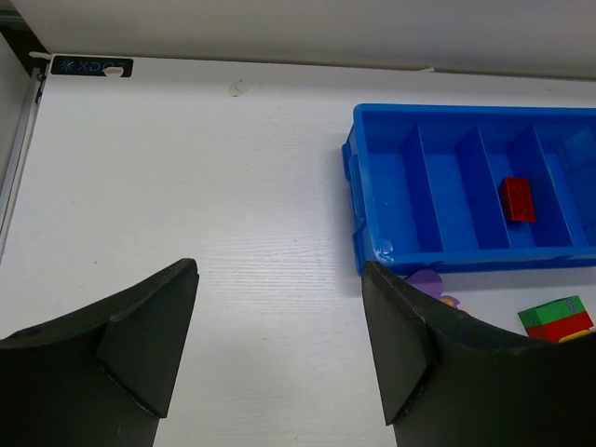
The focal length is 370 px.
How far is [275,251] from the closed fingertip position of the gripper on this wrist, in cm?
30.6

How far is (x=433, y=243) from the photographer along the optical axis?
44.1cm

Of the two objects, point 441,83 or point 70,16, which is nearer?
point 70,16

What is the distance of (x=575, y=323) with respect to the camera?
428 mm

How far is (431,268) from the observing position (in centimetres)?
43.2

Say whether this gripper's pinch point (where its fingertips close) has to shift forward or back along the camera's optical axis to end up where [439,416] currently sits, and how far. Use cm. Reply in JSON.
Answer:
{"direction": "back", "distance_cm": 7.7}

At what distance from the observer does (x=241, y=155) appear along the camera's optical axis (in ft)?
1.63

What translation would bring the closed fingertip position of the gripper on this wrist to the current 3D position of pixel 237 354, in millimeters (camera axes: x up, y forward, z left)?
(-126, 260, 54)

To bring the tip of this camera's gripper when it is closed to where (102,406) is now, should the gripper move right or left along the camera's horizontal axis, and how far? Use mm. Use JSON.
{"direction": "left", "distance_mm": 35}

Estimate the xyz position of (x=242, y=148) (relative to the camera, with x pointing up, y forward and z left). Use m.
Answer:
(0.108, 0.502, 0.066)

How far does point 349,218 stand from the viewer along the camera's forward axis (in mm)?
481

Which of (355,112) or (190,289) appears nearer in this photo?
(190,289)

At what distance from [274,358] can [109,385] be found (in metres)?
0.35

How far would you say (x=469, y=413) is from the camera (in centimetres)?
6.2

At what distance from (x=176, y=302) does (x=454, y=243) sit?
1.427ft

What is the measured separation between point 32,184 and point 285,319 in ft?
1.18

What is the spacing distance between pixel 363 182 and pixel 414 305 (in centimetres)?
32.5

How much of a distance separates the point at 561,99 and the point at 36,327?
75.2 centimetres

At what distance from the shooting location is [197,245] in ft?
1.47

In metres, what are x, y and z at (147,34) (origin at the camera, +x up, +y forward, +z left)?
(0.276, 0.520, 0.206)

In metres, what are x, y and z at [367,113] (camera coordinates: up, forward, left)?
(0.140, 0.448, -0.094)

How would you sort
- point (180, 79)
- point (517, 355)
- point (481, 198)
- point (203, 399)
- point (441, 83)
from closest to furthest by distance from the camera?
1. point (517, 355)
2. point (203, 399)
3. point (481, 198)
4. point (180, 79)
5. point (441, 83)

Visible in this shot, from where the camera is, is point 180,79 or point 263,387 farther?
point 180,79

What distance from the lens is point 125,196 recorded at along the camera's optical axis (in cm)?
46.1

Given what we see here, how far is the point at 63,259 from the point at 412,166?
1.476ft

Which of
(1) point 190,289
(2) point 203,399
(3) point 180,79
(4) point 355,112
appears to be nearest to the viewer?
(1) point 190,289

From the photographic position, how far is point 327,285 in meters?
0.45
